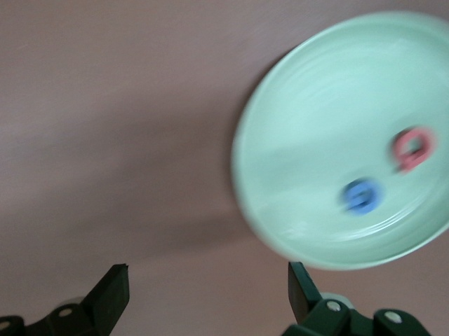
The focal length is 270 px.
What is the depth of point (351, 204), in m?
0.237
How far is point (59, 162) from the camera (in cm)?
22.7
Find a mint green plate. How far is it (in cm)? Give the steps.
Location: (321, 122)
Endpoints: (340, 23), (340, 269)
Apparent span = 269 - 23 = 246 px
True span ≈ 19.4 cm
Depth = focal length * true span / apparent span = 270 * 19.4 / 246 = 21.3 cm
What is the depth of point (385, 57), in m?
0.203
